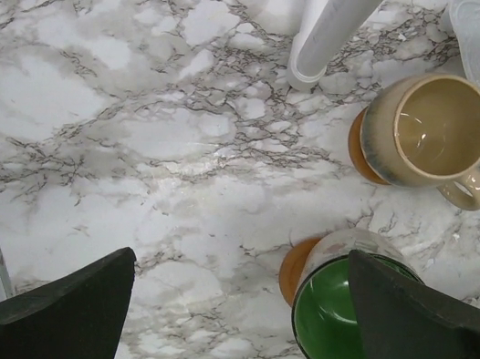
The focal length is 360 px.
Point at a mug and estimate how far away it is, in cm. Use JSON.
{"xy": [424, 132], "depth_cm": 35.2}
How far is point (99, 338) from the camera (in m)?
0.114
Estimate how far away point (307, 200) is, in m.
0.383
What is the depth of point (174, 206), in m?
0.377
